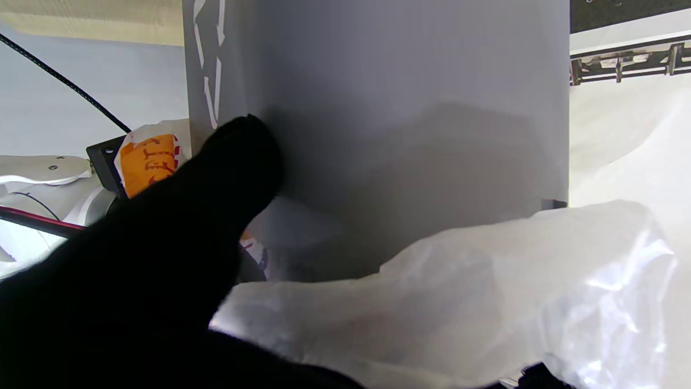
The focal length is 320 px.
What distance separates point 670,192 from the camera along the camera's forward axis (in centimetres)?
35.8

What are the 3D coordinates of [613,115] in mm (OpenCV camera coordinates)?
(350, -103, 401)

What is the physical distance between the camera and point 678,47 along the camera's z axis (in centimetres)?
35.0

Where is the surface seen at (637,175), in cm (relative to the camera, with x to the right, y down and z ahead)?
(36.4, -2.4, 38.2)

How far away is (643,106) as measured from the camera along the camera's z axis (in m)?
0.377

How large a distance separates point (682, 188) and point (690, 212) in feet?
0.092

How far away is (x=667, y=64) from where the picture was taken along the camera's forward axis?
358mm

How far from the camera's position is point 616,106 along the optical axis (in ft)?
1.304

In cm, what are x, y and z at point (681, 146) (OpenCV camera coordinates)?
(38.8, -5.5, 35.0)

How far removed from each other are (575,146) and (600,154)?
32 mm

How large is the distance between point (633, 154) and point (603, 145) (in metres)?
0.034

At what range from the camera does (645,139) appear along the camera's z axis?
376mm

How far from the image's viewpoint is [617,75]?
397 mm

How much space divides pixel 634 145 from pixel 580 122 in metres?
0.071

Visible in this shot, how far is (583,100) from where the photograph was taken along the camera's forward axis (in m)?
0.428

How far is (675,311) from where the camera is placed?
13.98 inches
